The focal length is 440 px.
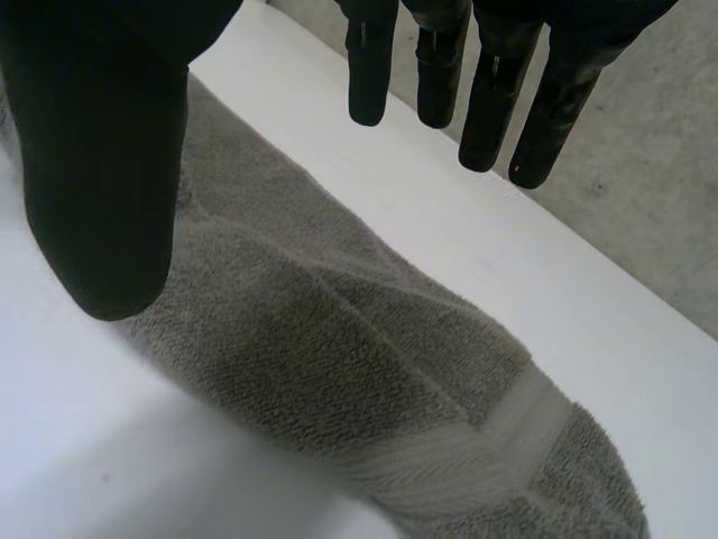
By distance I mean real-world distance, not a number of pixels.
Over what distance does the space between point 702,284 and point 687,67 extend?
30.2 centimetres

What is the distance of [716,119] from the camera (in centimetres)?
58.3

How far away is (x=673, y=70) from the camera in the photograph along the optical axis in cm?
59.5

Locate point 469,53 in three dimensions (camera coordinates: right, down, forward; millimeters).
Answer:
(193, -358, 741)

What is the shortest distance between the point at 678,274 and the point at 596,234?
12.5cm

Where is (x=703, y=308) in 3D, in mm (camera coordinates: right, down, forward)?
(510, 62, 640)

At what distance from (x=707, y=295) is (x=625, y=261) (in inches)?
4.49

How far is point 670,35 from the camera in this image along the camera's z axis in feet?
1.93

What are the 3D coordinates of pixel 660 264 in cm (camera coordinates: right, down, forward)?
(45.9, -0.2, 65.9)

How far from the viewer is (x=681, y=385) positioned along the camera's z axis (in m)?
0.52

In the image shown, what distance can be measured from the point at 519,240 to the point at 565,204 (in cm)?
17.8

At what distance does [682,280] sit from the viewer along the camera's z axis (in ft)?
2.12

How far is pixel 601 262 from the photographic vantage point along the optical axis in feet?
2.17

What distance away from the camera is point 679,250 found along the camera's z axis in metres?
0.64

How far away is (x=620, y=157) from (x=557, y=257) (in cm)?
19.5

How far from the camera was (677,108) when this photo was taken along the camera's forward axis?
604mm

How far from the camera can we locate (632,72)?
24.51 inches

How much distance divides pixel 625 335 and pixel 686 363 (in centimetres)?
9.0
